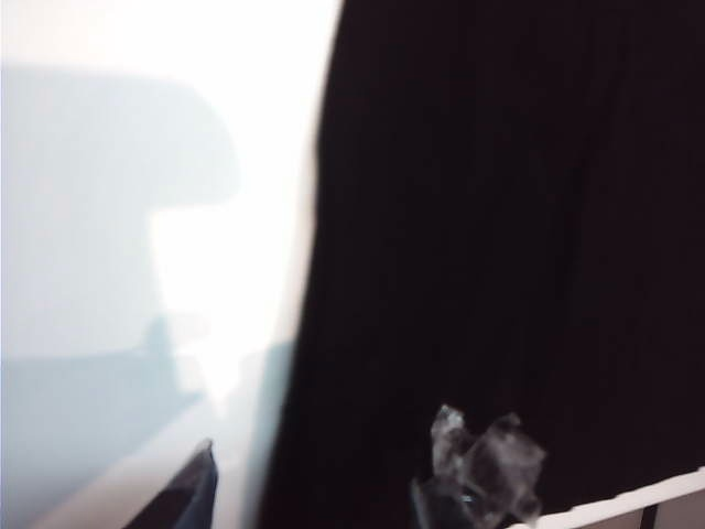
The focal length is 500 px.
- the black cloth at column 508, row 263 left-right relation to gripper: Right.
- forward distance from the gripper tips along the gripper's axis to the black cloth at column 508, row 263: 107 mm.
